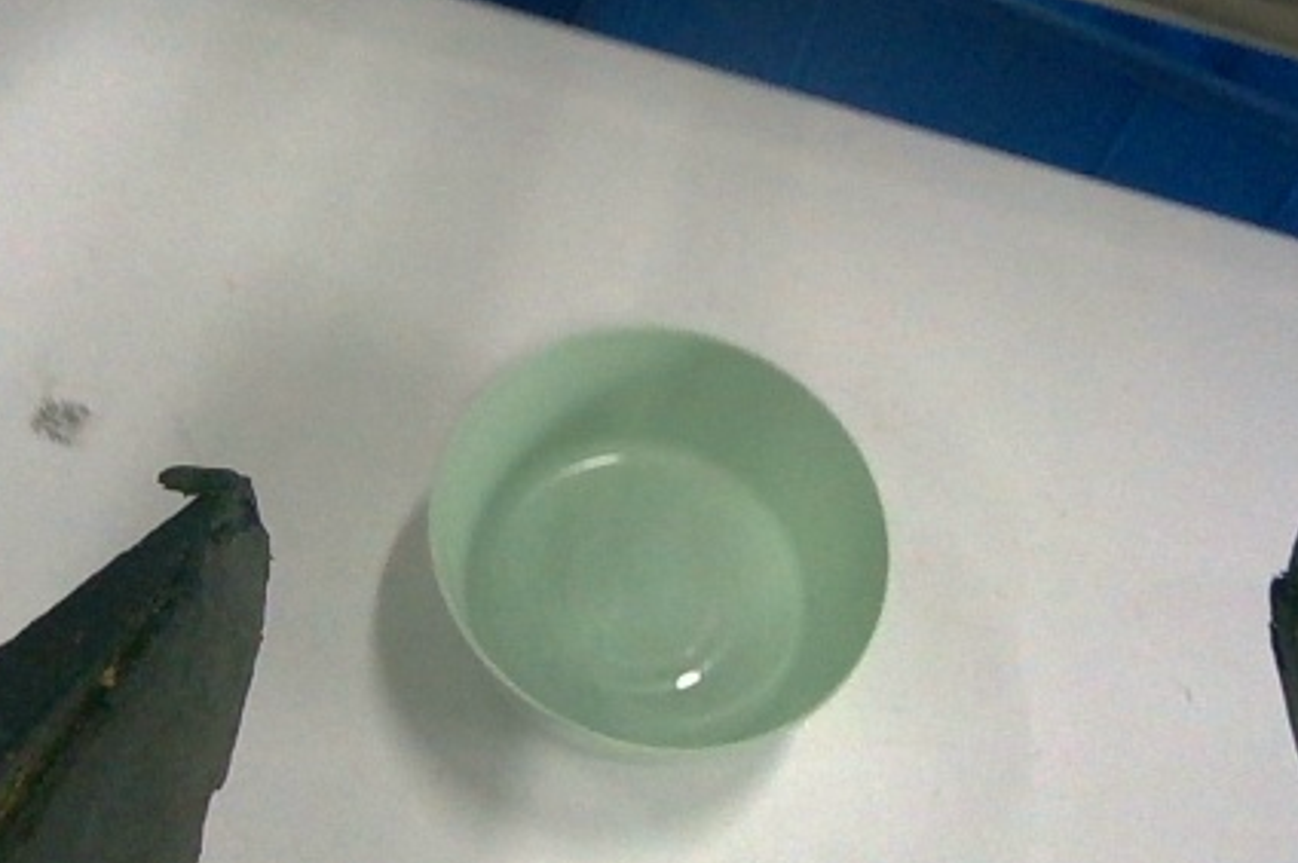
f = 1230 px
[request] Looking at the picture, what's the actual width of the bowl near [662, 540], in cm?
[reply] 11.8
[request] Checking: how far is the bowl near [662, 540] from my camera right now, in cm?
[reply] 35.6
